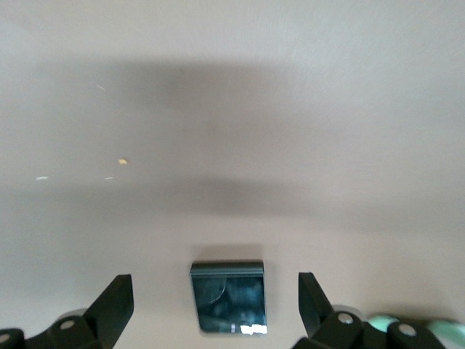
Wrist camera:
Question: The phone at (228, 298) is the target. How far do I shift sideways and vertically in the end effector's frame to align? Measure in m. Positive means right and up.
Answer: [0.006, -0.079]

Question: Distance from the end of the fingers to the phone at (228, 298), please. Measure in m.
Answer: 0.139

